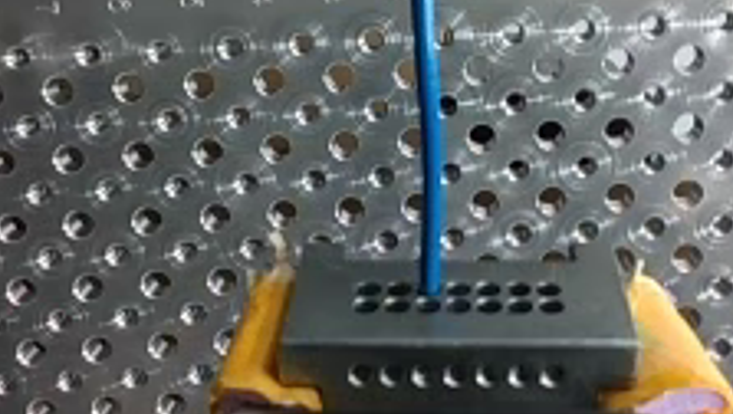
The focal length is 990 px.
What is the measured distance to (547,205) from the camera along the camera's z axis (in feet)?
0.969

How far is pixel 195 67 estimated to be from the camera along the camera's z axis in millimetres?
285

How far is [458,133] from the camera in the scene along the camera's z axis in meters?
0.285

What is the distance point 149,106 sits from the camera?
29.0cm

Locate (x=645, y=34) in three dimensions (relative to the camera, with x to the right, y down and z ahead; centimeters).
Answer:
(7.9, -4.9, 27.4)

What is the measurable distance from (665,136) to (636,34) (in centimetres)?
3.1

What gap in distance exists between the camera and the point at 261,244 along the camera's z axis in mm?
301

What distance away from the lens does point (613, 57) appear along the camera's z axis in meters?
0.279

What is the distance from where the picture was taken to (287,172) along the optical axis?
29.3 centimetres

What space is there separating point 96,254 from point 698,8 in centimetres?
19.0

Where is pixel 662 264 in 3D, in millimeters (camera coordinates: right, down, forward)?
(89, 17, 293)

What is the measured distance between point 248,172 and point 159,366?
69 mm

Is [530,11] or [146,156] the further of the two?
[146,156]

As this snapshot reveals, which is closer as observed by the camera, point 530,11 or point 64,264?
point 530,11

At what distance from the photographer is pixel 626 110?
28.0 centimetres

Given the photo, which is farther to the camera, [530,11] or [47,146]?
[47,146]

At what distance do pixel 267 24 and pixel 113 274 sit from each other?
90 millimetres
